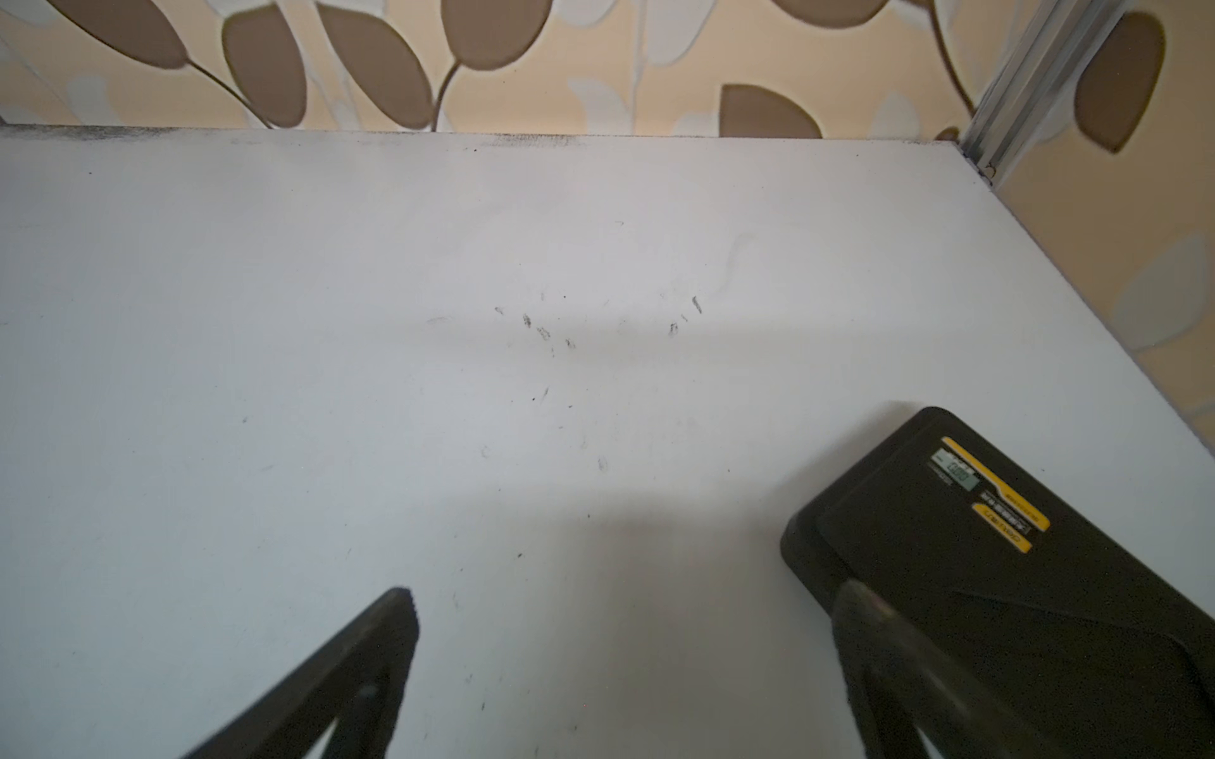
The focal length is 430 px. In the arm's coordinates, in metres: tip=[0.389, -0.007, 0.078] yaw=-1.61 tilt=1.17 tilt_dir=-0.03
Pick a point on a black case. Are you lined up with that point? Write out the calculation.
Black case: pixel (1065, 592)
Where the gripper would land, going straight down: (618, 669)
Offset right in the picture ~ 0.148 m
Offset up in the picture ~ 0.019 m
Picture right, in the arm's axes = (cos(yaw), sin(yaw)) = (cos(-1.61), sin(-1.61)) = (-0.039, -0.999)
Picture up, in the arm's axes = (-sin(yaw), cos(yaw)) = (0.999, -0.039)
Move = offset right * picture right + offset up * picture up = 0.148 * (-0.039, -0.999) + 0.019 * (0.999, -0.039) = (0.013, -0.149) m
Target = tip + move = (0.389, -0.007) + (0.013, -0.149) = (0.402, -0.156) m
Distance to move = sqrt(0.013**2 + (-0.149)**2) = 0.150 m
Lined up (within 0.02 m)? 0.150 >= 0.02, so no
